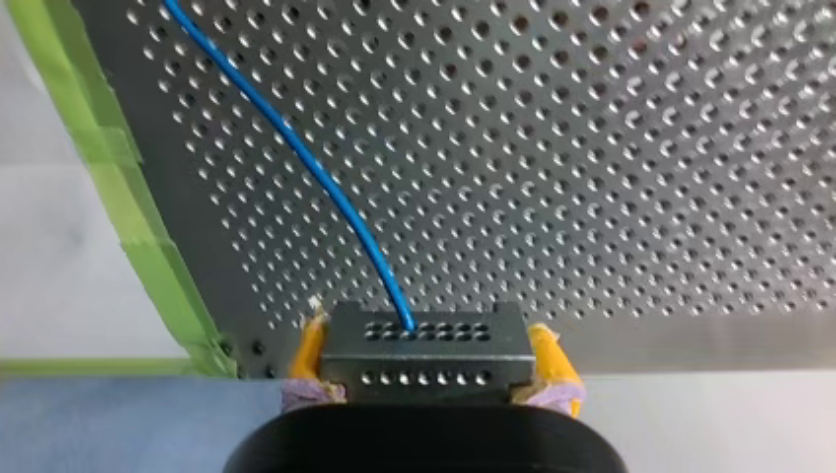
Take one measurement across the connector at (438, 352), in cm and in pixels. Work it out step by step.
Real size ~ 4.2 cm
Edge pixels: (322, 351), (531, 354)
Size in pixels = sqrt((531 - 322)**2 + (354 - 351)**2) = 209 px
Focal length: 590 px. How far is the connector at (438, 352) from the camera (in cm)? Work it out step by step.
Depth = focal length * real size / size in pixels = 590 * 4.2 / 209 = 11.9 cm
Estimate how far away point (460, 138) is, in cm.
36.0
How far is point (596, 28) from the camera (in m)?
0.309
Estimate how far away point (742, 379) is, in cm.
46.3
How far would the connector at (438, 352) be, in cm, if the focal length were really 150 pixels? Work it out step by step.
Depth = focal length * real size / size in pixels = 150 * 4.2 / 209 = 3.0 cm
